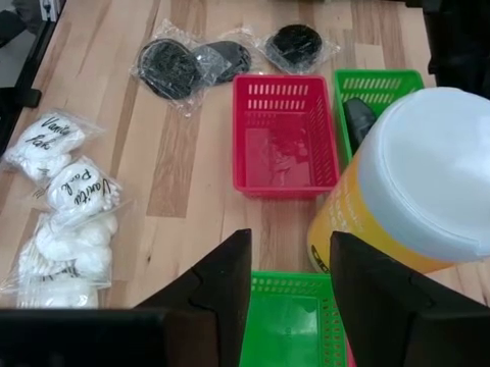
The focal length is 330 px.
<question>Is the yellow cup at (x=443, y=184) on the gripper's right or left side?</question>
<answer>right</answer>
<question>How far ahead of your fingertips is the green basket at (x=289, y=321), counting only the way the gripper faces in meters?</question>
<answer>0.176</answer>
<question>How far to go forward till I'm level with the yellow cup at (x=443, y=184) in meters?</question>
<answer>0.074</answer>
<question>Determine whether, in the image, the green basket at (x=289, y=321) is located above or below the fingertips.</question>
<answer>below</answer>
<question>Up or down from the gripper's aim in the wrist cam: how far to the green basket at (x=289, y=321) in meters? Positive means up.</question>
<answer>-0.200</answer>
